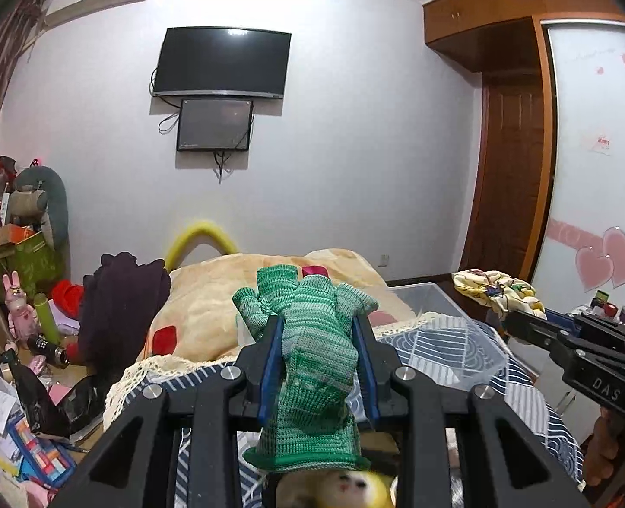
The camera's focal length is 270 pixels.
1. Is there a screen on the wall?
Yes, mounted up high.
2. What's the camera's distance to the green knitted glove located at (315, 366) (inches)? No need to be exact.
4 inches
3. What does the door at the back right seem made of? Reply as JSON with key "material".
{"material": "wood"}
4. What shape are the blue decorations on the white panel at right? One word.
Pink
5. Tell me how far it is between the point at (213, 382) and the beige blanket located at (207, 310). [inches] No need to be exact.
22 inches
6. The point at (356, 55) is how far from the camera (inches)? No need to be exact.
54 inches
